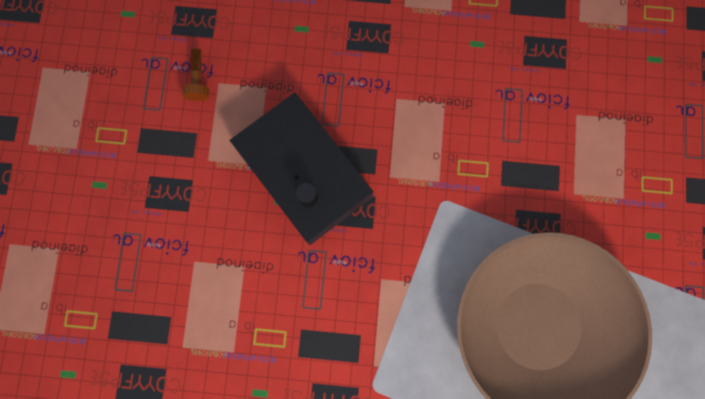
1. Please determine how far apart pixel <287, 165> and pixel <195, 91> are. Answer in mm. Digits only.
179
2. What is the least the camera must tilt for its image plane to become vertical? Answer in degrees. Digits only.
81
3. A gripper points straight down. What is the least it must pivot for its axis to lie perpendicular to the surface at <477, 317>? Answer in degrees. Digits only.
37
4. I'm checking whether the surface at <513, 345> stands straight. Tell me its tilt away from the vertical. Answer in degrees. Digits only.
90
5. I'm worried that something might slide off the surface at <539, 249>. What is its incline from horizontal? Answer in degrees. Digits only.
47
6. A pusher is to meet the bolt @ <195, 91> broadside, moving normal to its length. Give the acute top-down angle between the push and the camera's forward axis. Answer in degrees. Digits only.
88
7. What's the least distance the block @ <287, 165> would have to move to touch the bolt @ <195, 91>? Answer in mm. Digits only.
85
